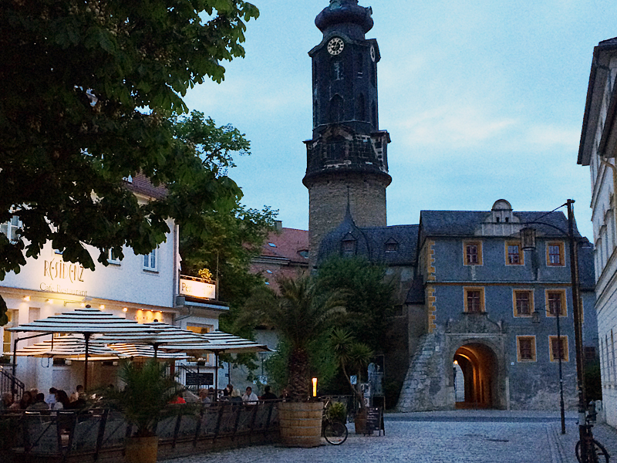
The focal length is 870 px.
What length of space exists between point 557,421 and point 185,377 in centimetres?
1537

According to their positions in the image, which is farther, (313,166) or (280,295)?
(313,166)

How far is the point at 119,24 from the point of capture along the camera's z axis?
9.01 metres

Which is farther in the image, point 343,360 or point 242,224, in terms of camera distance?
point 242,224

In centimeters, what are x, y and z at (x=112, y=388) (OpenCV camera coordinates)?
(-367, 293, 1616)

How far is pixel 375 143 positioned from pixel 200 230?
184ft

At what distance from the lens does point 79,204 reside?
9417 mm

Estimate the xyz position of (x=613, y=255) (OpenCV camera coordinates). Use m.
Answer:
(8.29, 0.66, 23.68)

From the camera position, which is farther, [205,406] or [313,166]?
[313,166]

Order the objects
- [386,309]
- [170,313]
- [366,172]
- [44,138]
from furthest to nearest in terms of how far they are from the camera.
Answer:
[366,172] > [386,309] > [170,313] > [44,138]

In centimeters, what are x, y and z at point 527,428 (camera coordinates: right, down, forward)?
(748, 672, 2964)

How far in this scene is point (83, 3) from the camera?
825 cm

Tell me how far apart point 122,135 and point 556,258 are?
146 feet

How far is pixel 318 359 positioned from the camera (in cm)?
2804

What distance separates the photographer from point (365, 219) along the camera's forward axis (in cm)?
6340

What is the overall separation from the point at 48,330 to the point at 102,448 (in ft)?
9.54

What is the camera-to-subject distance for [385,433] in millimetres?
26341

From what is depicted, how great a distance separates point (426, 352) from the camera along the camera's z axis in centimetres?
4827

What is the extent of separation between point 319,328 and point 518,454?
632 centimetres

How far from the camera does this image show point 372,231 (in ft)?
200

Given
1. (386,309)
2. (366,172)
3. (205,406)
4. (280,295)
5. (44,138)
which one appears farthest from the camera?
(366,172)

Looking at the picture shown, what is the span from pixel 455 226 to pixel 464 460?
33454mm

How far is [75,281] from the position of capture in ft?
83.8
